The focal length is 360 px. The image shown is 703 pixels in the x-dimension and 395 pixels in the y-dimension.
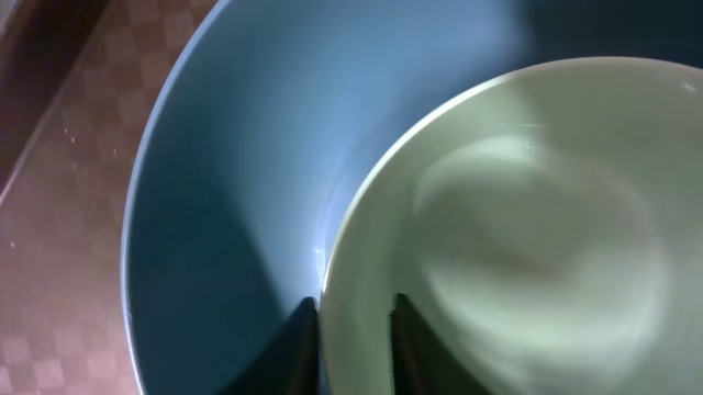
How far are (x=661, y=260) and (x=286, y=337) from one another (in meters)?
0.113

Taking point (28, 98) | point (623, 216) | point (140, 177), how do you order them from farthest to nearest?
point (28, 98) > point (623, 216) > point (140, 177)

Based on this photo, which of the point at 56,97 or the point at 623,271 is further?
the point at 56,97

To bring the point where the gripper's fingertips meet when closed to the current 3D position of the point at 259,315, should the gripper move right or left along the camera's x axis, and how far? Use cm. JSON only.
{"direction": "left", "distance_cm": 2.9}

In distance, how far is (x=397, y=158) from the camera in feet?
0.330

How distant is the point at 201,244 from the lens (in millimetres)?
102

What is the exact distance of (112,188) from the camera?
14.0cm

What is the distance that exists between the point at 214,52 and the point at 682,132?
0.390 ft

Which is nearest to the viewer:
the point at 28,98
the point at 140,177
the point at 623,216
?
the point at 140,177

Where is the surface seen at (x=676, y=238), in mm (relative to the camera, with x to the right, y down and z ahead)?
(96, 12, 103)

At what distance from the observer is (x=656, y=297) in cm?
10.9

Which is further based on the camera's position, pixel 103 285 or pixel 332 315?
pixel 103 285

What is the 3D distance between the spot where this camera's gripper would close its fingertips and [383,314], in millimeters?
16

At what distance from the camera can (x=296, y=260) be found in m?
0.126

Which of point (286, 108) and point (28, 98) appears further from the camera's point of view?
point (28, 98)

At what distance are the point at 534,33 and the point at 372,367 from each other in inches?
4.53

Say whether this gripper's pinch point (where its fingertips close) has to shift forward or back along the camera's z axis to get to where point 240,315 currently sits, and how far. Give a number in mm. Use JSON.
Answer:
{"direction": "forward", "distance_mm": 19}

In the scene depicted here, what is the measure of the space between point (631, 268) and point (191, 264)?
133 mm

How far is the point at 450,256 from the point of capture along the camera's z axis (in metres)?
0.114

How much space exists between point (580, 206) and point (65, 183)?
0.188 meters

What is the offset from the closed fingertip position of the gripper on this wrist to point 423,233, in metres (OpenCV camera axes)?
(0.024, -0.023, 0.017)

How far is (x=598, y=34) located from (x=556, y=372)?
11.2 cm

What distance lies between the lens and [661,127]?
0.301 feet

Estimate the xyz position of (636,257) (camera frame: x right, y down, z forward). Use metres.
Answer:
(0.089, 0.019, 0.109)

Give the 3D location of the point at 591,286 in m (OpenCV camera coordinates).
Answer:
(0.078, 0.029, 0.113)

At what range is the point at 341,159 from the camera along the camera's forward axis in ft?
0.389

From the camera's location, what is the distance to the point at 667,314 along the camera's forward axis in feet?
0.353
